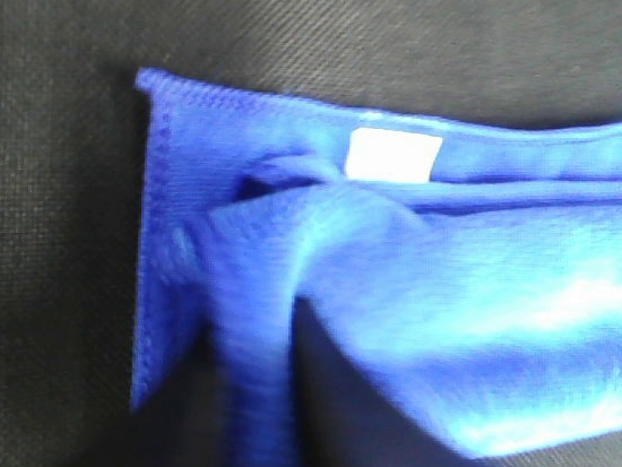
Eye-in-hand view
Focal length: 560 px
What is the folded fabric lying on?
It is lying on a dark, woven-looking surface.
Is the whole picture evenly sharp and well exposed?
No, the lower part is blurry and some bright areas are washed out.
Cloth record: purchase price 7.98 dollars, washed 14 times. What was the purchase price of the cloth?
7.98 dollars
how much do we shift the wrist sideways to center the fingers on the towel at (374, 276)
right 2.9 cm
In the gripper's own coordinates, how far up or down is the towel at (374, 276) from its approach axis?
up 0.4 cm
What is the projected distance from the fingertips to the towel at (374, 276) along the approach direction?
2.1 cm
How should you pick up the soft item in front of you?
Pinch a raised fold of the cloth gently and lift slowly so it doesn't slip out.
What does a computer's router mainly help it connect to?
A network or the internet
